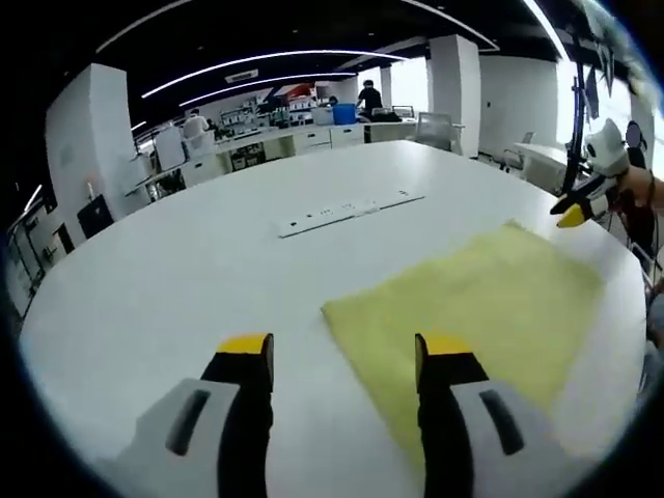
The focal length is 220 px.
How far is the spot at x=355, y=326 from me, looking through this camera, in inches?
~7.6 in.
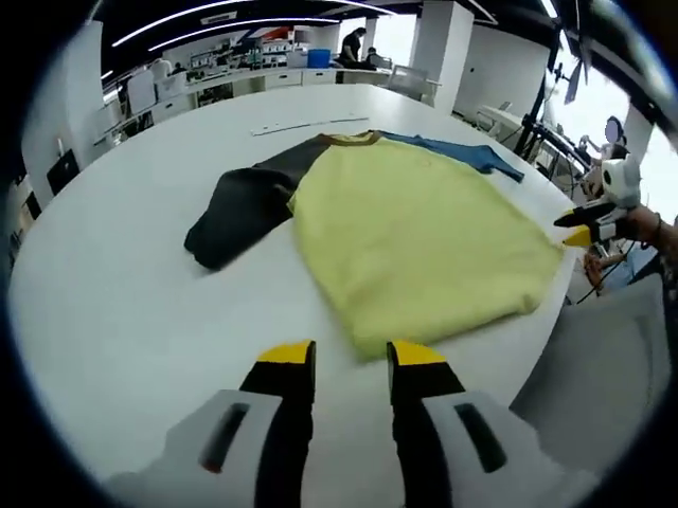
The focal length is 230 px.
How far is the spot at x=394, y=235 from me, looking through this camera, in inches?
~9.1 in.
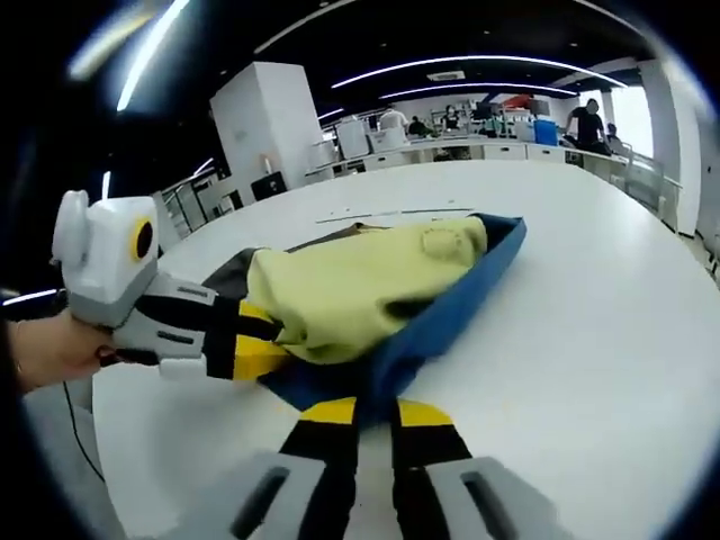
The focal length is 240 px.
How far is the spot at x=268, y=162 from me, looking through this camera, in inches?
~89.7 in.
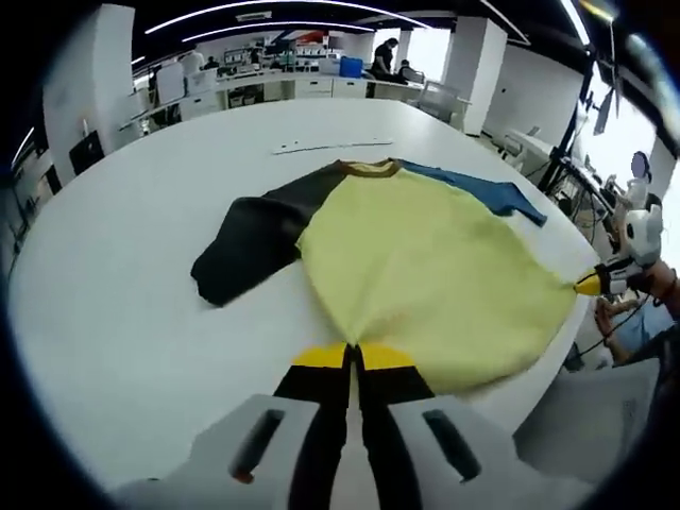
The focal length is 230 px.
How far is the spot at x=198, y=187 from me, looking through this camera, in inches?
~12.7 in.
